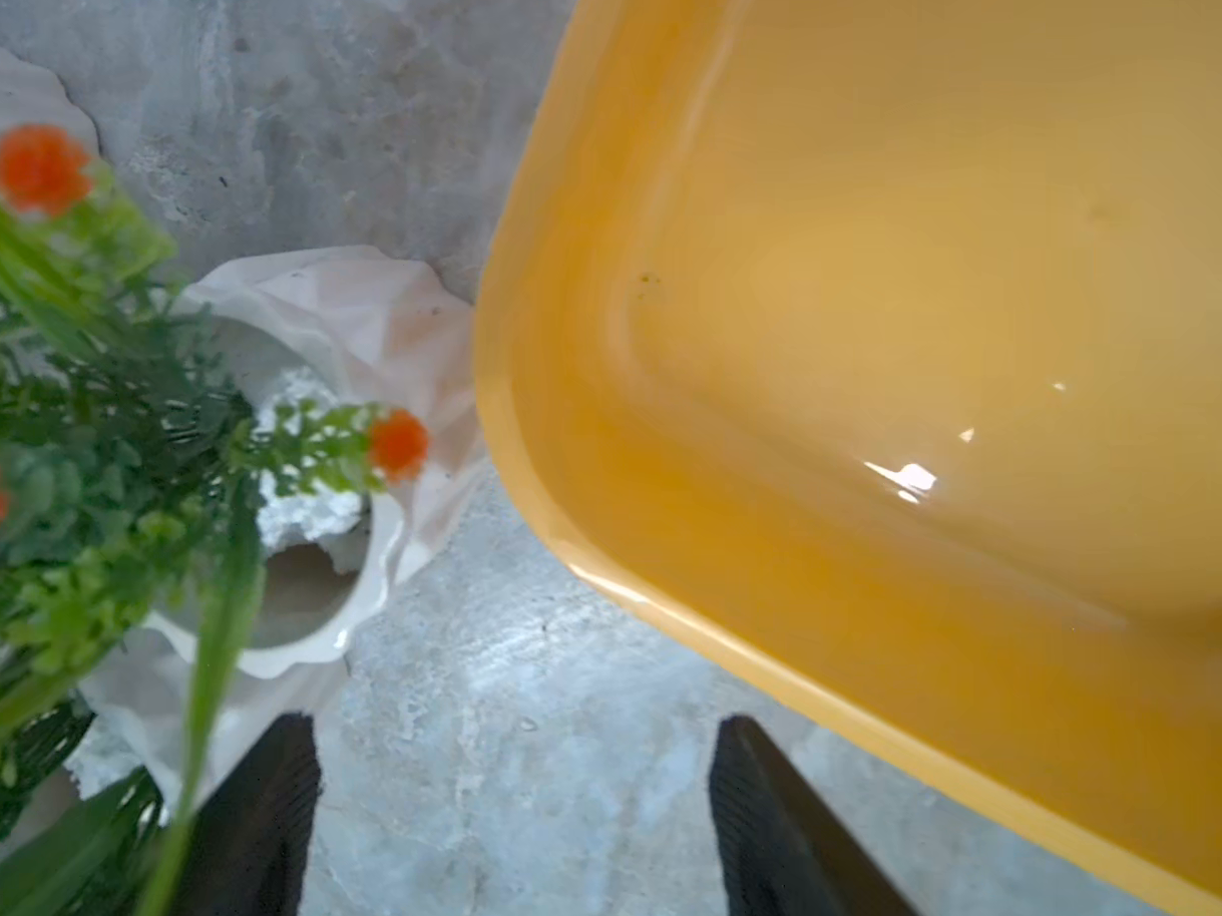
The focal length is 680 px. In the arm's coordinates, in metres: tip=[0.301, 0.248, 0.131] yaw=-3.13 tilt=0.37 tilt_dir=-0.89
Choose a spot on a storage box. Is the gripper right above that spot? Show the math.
Storage box: at (1061, 181)
Spot straight below the gripper: (583, 600)
Offset right in the image ~ 0.109 m
Offset up in the image ~ 0.081 m
Image right, in the arm's axes = (cos(yaw), sin(yaw)) = (cos(-3.13), sin(-3.13)) = (-1.000, -0.012)
Image up, in the arm's axes = (-sin(yaw), cos(yaw)) = (0.012, -1.000)
Move = offset right * image right + offset up * image up = 0.109 * (-1.000, -0.012) + 0.081 * (0.012, -1.000) = (-0.108, -0.082) m
Target = tip + move = (0.301, 0.248) + (-0.108, -0.082) = (0.193, 0.166) m
Distance to move = sqrt((-0.108)**2 + (-0.082)**2) = 0.136 m
Lined up (within 0.02 m)? 0.136 >= 0.02, so no
